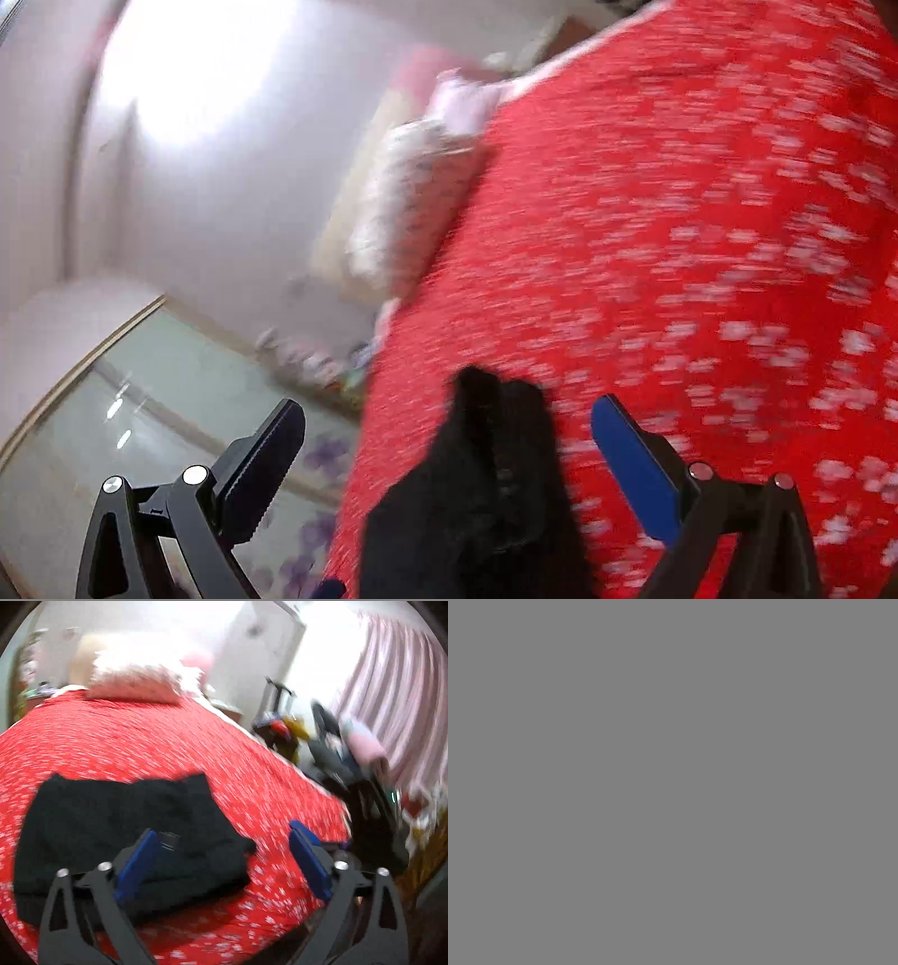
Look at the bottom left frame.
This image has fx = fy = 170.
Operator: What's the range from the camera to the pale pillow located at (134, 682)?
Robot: 84.5 cm
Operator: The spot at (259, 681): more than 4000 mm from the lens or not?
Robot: no
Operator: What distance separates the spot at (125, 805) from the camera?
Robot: 21.6 cm
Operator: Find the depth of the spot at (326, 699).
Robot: 165.0 cm
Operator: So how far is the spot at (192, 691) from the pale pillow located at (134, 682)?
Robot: 75.2 cm
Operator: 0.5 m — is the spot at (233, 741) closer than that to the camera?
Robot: no
